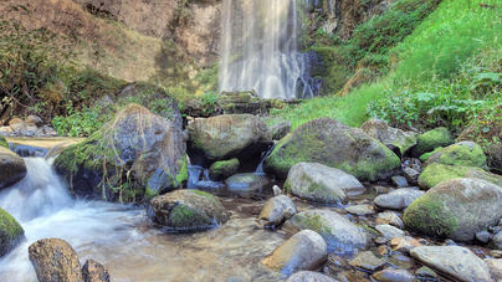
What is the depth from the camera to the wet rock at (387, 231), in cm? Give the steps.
Opposite edges: (375, 225), (404, 236)
Real span across the line of sight ≈ 26.2 cm
Apparent span = √((404 − 375)² + (236 − 225)²) = 31 px
Focal length ≈ 290 px
Distance from the camera = focal length × real span ÷ apparent span = 290 × 26.2 ÷ 31 = 245.1 cm
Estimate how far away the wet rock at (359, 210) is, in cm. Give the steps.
Opposite edges: (344, 210), (374, 210)
Real span across the line of sight ≈ 31.1 cm
Apparent span = 374 − 344 = 30 px
Distance from the camera = focal length × real span ÷ apparent span = 290 × 31.1 ÷ 30 = 300.6 cm
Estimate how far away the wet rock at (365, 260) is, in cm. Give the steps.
Opposite edges: (353, 256), (384, 265)
Real span across the line of sight ≈ 22.5 cm
Apparent span = √((384 − 353)² + (265 − 256)²) = 32 px
Distance from the camera = focal length × real span ÷ apparent span = 290 × 22.5 ÷ 32 = 203.9 cm
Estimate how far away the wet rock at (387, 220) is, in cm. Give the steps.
Opposite edges: (375, 217), (403, 222)
Real span across the line of sight ≈ 26.7 cm
Apparent span = √((403 − 375)² + (222 − 217)²) = 28 px
Distance from the camera = focal length × real span ÷ apparent span = 290 × 26.7 ÷ 28 = 276.5 cm
